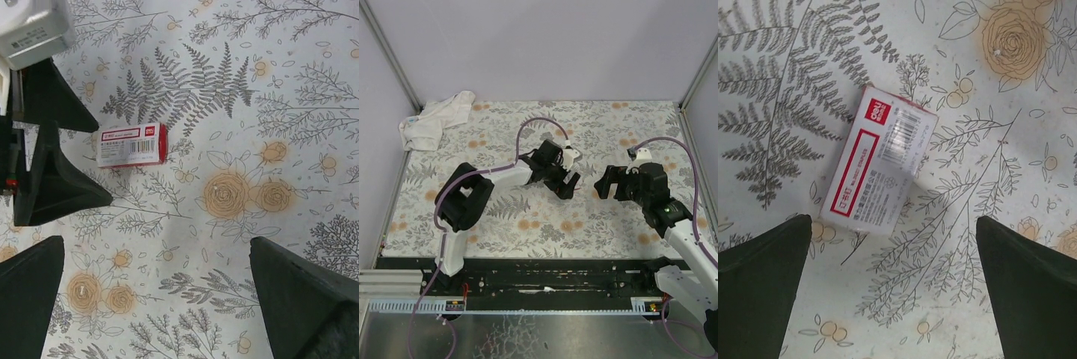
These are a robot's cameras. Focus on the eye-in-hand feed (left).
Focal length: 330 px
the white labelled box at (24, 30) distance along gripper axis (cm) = 9.3
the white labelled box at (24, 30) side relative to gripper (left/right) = left
